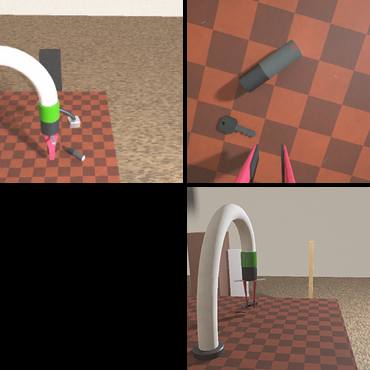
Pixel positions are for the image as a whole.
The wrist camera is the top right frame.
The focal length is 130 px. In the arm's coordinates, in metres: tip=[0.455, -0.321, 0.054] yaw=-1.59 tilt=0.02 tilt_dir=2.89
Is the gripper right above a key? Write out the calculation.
Key: pixel (234, 126)
Where the gripper would land: (271, 140)
Offset right in the image ≈ -0.045 m
Offset up in the image ≈ 0.020 m
Image right, in the arm's axes = (cos(yaw), sin(yaw)) = (cos(-1.59), sin(-1.59)) = (-0.019, -1.000)
Image up, in the arm's axes = (-sin(yaw), cos(yaw)) = (1.000, -0.019)
Move = offset right · image right + offset up · image up = -0.045 · (-0.019, -1.000) + 0.020 · (1.000, -0.019) = (0.021, 0.045) m
Goal = tip + move = (0.455, -0.321) + (0.021, 0.045) = (0.476, -0.276) m
Distance to move = √(0.021² + 0.045²) = 0.050 m
Lined up (within 0.02 m)? 0.050 ≥ 0.02, so no
